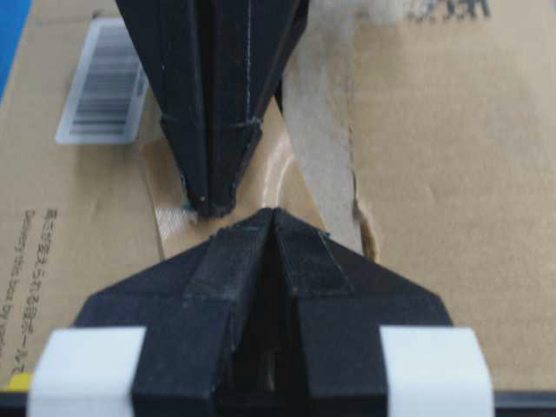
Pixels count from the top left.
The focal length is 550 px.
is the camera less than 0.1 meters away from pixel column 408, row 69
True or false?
false
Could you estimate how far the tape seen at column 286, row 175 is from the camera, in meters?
I'd estimate 0.168 meters.
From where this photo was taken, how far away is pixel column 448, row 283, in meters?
Maybe 0.149 meters.
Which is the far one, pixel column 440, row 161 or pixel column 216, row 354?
Farther: pixel column 440, row 161
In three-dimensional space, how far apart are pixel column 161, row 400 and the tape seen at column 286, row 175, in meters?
Looks like 0.112 meters.
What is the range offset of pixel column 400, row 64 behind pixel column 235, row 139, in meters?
Looks like 0.045 meters.
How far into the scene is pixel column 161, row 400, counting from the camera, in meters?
About 0.061 meters.
